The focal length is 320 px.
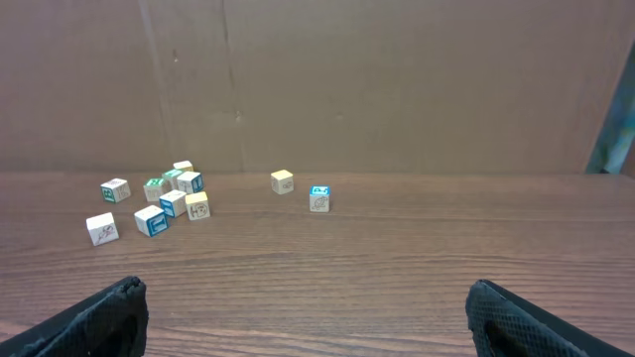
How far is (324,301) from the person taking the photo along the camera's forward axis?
33.3 centimetres

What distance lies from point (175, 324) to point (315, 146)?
402 millimetres

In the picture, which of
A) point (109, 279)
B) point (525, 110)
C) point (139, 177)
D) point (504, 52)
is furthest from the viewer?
point (139, 177)

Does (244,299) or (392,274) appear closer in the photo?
(244,299)

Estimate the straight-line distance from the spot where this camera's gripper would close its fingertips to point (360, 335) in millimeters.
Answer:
234

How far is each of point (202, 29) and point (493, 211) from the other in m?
0.558

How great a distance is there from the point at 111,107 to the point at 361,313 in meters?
0.607

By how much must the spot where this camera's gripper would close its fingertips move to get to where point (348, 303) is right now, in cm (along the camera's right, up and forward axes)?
(3.5, -9.6, 23.5)

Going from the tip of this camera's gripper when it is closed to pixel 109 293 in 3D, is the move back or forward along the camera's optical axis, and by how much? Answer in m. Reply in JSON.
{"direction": "back", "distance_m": 0.017}

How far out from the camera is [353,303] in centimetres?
33.0

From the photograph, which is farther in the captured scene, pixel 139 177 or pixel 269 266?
pixel 139 177

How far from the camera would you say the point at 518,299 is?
7.8cm

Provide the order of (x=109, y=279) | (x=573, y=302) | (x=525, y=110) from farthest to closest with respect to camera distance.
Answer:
(x=525, y=110), (x=109, y=279), (x=573, y=302)

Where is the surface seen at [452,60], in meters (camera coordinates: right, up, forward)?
(0.236, 0.198, 0.546)

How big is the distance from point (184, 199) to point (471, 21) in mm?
542

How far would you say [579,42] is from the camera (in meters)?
0.524

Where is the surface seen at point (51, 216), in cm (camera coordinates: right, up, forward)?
(-41.0, -6.2, 49.5)

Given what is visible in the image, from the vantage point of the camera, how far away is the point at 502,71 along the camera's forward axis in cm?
55.0

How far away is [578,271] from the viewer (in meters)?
0.367

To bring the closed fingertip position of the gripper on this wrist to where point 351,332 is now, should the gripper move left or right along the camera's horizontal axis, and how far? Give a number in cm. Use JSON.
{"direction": "right", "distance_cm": 3.5}

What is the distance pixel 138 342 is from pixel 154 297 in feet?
0.953

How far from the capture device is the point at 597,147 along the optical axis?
596 mm

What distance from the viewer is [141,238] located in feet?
1.444

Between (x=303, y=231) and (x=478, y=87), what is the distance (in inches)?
15.75

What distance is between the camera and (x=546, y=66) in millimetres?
542

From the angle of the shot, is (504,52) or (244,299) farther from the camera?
(504,52)

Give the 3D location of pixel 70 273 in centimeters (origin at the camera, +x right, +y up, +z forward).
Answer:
(-29.0, -11.5, 37.9)
